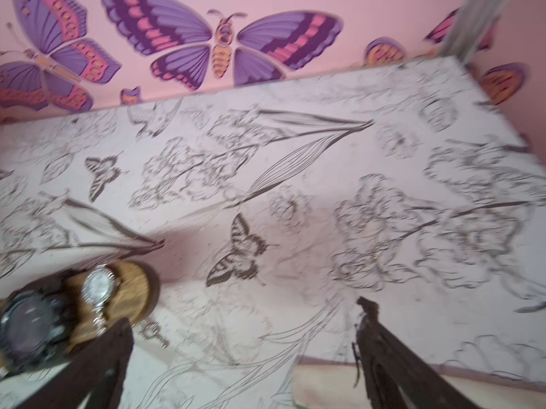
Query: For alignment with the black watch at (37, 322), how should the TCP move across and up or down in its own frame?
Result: 15.6cm to the left, then 6.6cm down
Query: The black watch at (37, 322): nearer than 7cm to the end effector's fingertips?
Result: no
